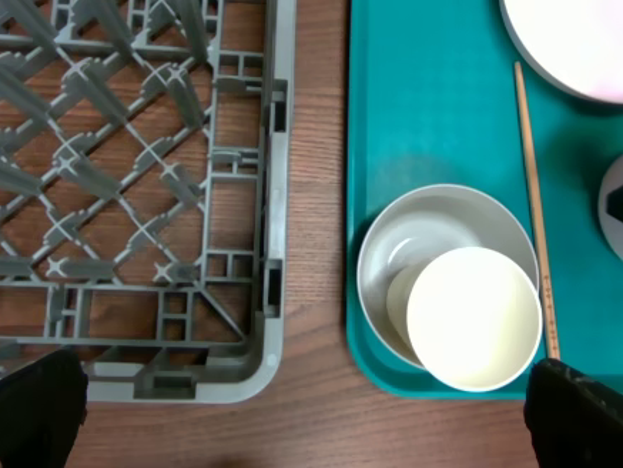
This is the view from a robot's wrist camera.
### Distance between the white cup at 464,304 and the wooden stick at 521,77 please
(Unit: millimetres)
roughly 211mm

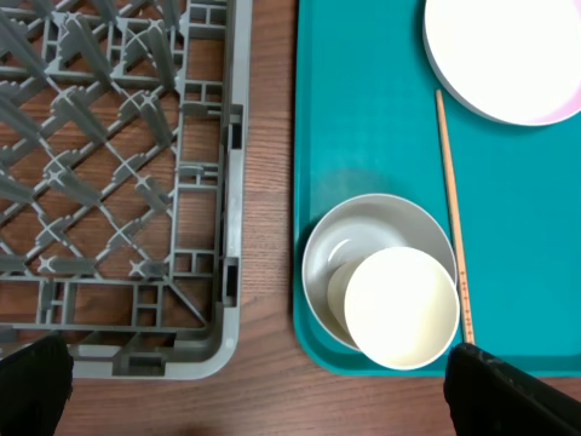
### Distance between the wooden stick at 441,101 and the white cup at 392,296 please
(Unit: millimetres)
roughly 213mm

